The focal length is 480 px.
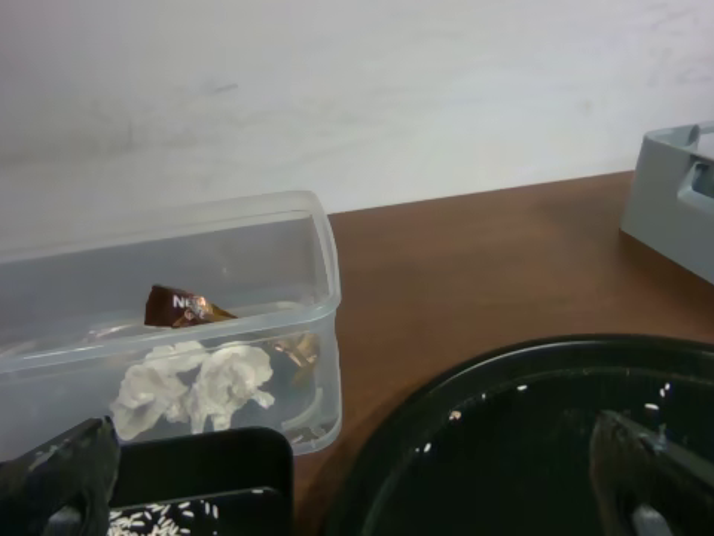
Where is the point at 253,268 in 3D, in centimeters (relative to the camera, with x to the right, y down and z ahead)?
(-9.5, 0.1, 44.6)

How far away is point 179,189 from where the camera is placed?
1.918 feet

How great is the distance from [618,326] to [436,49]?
0.366 metres

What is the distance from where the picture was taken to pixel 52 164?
1.789ft

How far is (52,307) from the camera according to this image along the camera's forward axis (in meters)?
0.441

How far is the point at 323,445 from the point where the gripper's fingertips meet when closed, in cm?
22.1

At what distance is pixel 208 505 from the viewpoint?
0.277 m

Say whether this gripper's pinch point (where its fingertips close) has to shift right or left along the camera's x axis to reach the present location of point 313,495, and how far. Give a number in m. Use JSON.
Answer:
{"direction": "left", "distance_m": 0.025}

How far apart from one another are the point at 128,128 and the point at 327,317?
16.37 inches

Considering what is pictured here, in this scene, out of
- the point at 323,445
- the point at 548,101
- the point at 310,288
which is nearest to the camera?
the point at 323,445

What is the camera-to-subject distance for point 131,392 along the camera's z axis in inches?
10.75

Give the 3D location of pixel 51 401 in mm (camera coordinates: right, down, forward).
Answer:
(-170, 74, 266)

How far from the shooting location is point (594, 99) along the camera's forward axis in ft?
2.035

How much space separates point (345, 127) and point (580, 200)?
309 millimetres

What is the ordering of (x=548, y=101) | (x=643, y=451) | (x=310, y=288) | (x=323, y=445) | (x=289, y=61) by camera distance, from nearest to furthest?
(x=643, y=451) → (x=323, y=445) → (x=310, y=288) → (x=289, y=61) → (x=548, y=101)

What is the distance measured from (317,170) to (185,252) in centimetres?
22.5

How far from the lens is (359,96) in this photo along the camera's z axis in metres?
0.569

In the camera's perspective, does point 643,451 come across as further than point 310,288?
No

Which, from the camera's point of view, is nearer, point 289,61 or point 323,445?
point 323,445

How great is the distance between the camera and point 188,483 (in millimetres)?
279

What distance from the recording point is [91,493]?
85 millimetres

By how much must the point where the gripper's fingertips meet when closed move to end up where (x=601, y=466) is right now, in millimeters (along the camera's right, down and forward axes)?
(47, 4, -4)

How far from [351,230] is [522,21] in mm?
315

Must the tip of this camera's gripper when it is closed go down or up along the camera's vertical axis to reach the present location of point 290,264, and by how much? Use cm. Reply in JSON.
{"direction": "up", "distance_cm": 3.7}

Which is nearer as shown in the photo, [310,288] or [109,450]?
[109,450]

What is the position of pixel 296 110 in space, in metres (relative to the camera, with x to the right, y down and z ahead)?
(-0.070, -0.184, 0.565)

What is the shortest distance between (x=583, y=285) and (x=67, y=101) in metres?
0.563
